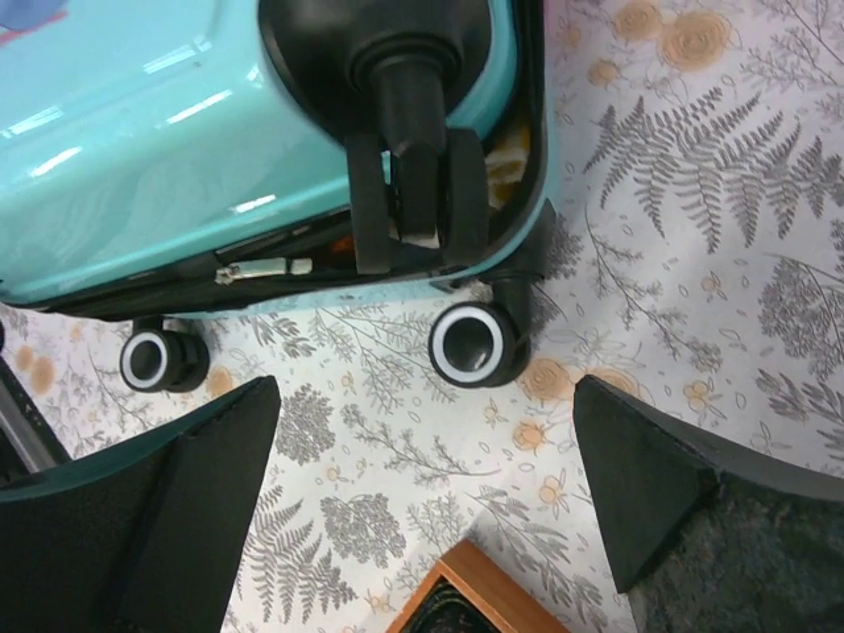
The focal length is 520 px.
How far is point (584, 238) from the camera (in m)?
0.34
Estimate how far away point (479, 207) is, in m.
0.19
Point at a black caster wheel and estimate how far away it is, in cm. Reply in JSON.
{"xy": [472, 348], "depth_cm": 31.7}
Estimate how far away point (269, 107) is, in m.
0.19
